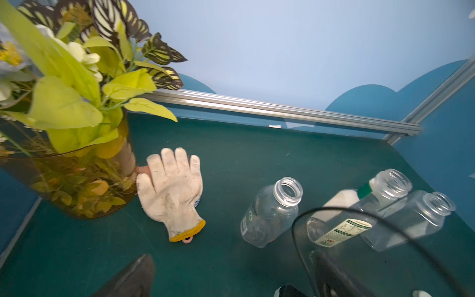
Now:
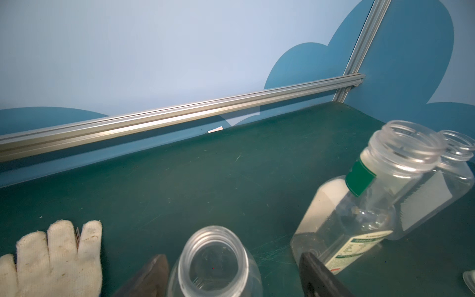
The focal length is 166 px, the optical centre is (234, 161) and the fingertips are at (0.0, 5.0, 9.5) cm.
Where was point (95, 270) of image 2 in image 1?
[199, 181]
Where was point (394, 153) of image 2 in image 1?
[386, 185]
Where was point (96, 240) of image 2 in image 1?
[198, 166]
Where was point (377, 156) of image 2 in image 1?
[377, 183]
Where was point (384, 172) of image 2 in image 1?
[377, 191]
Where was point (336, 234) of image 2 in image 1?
[340, 216]
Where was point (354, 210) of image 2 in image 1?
[356, 206]
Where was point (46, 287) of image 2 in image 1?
[177, 178]
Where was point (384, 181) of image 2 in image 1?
[376, 195]
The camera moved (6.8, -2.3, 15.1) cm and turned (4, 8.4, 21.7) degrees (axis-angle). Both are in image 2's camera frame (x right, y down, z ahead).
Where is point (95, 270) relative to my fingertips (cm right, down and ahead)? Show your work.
In image 1: (199, 181)
Lens distortion: small
With the camera's turn undone = (199, 181) rotated by (-4, -8.4, -21.7) degrees = (185, 211)
Parallax in x = 185 - 95 = 90 px
Pixels from centre = 185 - 234 = -49 px
Depth = (focal length * move right - pixels from centre * move ahead) / parallax = (166 * 6.8 - (-49) * 15.1) / 90 = (1128.8 - (-739.9)) / 90 = 1868.7 / 90 = 20.8 cm
Right of the camera ≈ -17.5 cm
Down from the camera ≈ 12.8 cm
From the fingertips = (right, down, depth) - fingertips = (-17.5, 12.8, 20.8) - (0.0, 5.0, 9.5) = (-17.5, 7.8, 11.3) cm
Between the fingers? no
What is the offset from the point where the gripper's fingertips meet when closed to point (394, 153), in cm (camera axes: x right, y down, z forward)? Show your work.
In image 1: (386, 185)
Lens distortion: small
With the camera's turn undone = (386, 185) rotated by (-4, -8.4, -21.7) degrees = (347, 146)
Parallax in x = 347 - 394 = -47 px
Pixels from centre = 347 - 234 = 113 px
Depth = (focal length * move right - pixels from centre * move ahead) / parallax = (166 * 6.8 - 113 * 15.1) / (-47) = (1128.8 - 1706.3) / (-47) = -577.5 / (-47) = 12.3 cm
Right of the camera = (x - centre x) * depth / focal length = (394 - 234) * 12.3 / 166 = 11.9 cm
Down from the camera = (y - centre y) * depth / focal length = (153 - 161) * 12.3 / 166 = -0.6 cm
From the fingertips = (right, down, depth) - fingertips = (11.9, -0.6, 12.3) - (0.0, 5.0, 9.5) = (11.9, -5.6, 2.8) cm
Between the fingers? no
